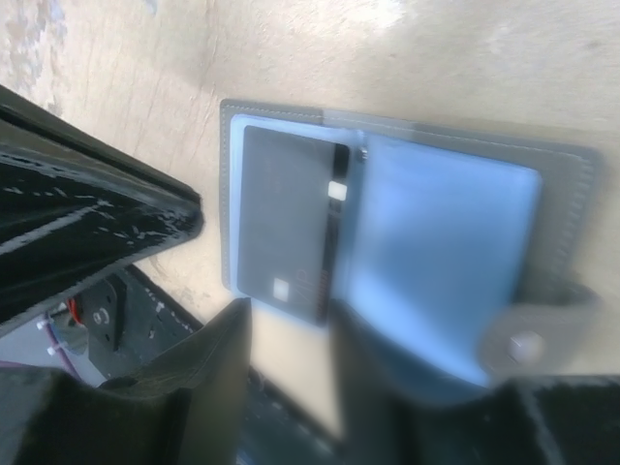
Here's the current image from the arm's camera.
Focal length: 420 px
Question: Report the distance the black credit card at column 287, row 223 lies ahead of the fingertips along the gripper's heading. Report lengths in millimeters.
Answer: 53 millimeters

